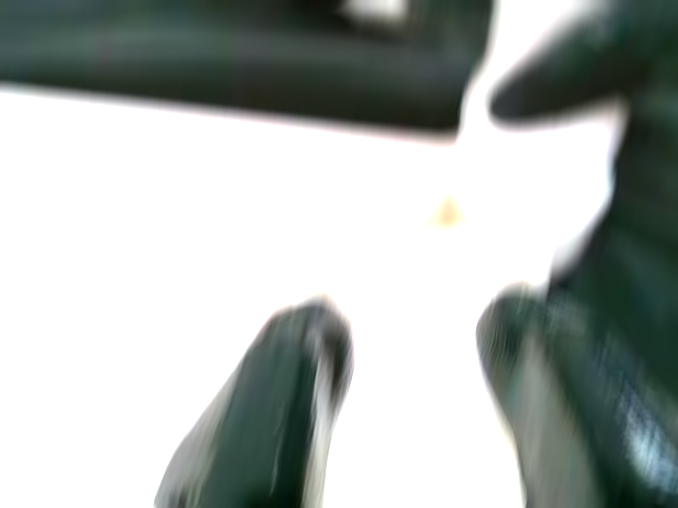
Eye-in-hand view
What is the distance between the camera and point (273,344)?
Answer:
75 millimetres
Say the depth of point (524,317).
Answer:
83 millimetres
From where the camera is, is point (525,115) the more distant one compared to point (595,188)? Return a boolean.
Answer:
false
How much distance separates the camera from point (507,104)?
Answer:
136 millimetres
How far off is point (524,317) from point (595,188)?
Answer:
118 millimetres
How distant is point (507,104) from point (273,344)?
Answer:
91 millimetres
